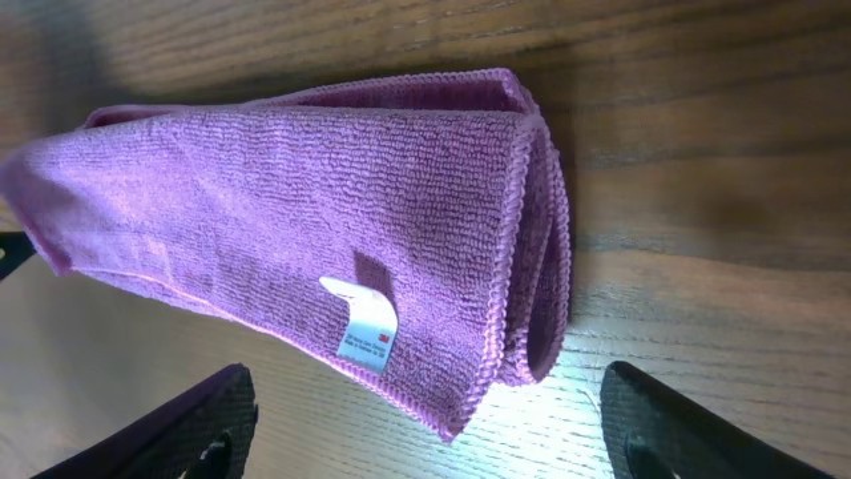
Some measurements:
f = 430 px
gripper tip distance to the cloth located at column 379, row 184 ... 0.059 m
fingertips → the white tag ... 0.051 m
